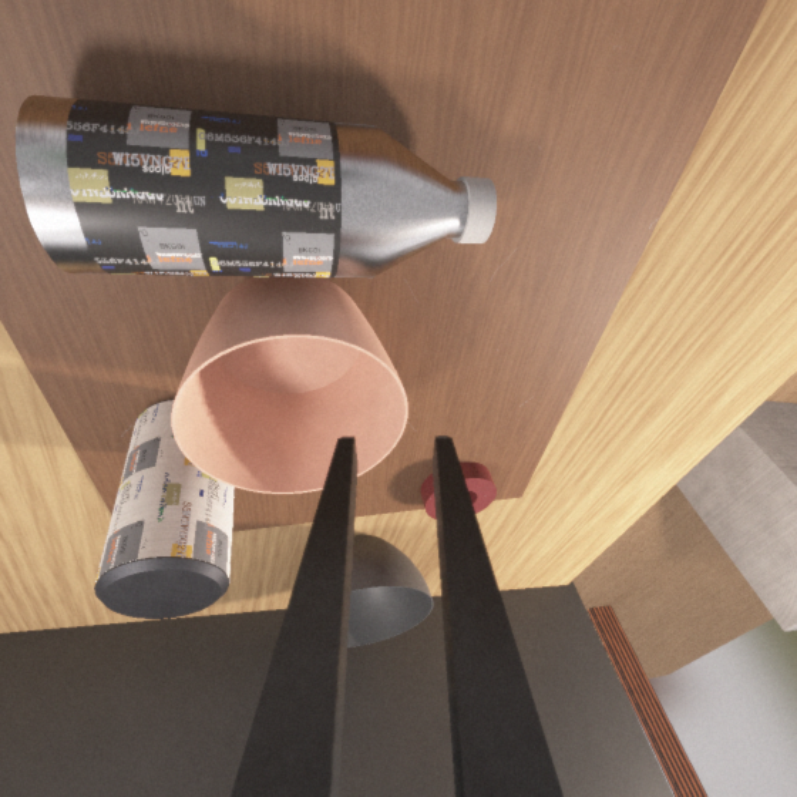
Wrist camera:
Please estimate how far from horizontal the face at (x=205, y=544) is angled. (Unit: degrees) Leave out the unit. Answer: 90
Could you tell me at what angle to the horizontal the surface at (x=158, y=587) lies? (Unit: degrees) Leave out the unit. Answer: 0
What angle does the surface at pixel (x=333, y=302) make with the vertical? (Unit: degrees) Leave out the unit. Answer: 10
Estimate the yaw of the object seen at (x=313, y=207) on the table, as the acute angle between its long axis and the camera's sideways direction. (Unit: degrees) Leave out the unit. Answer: 8
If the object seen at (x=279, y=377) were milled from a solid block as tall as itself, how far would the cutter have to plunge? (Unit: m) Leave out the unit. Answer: 0.07
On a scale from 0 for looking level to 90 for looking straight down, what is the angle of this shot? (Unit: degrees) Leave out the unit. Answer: 44
